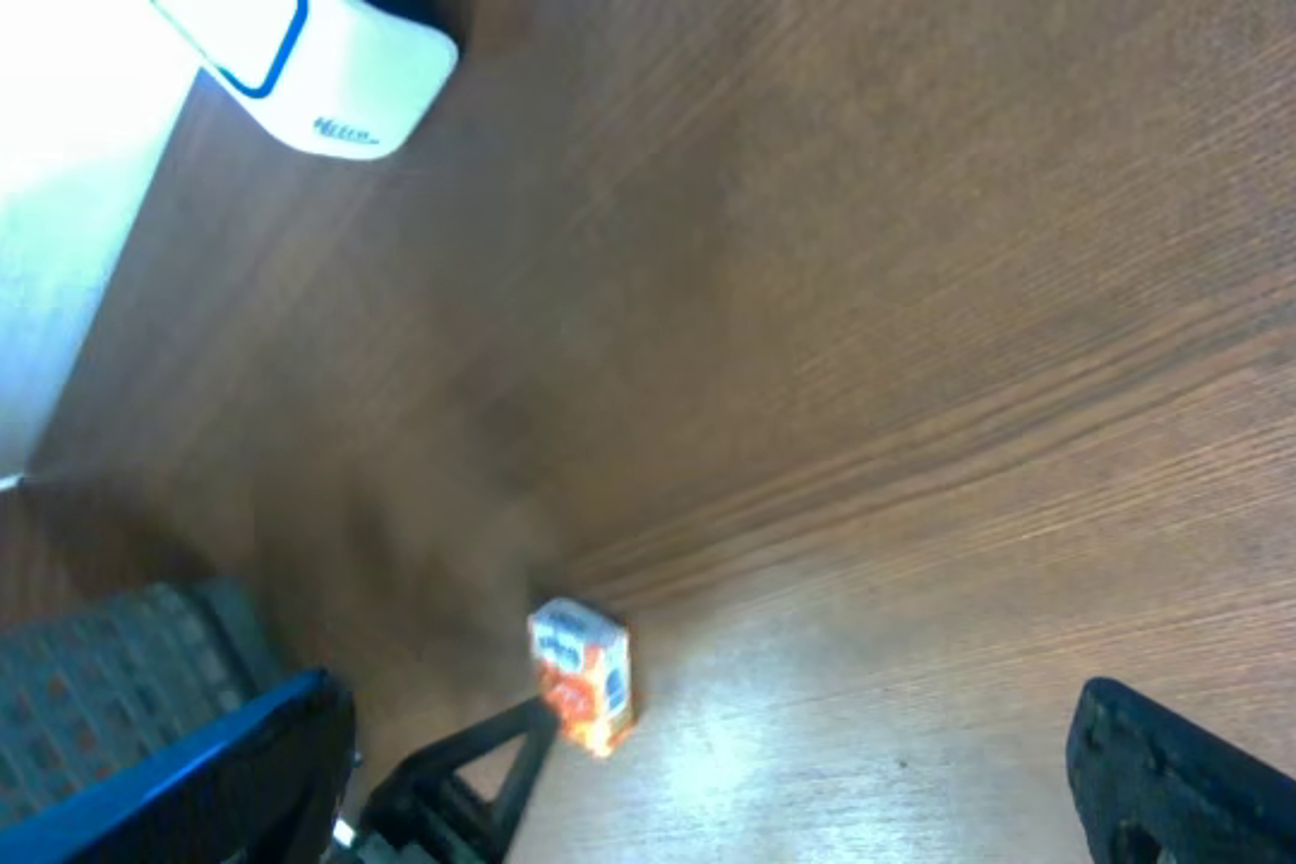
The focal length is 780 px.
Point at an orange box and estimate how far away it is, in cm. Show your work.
Position in the image: (579, 644)
Endpoints: (576, 604), (586, 748)
Size in the image = sqrt((586 - 576)**2 + (748 - 604)**2) = 144 px
True size ~ 8.1 cm
Distance from the camera = focal length * true size / size in the image = 780 * 8.1 / 144 = 43.9 cm
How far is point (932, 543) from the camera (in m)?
0.311
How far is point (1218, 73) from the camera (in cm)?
22.0
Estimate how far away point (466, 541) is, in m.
0.478
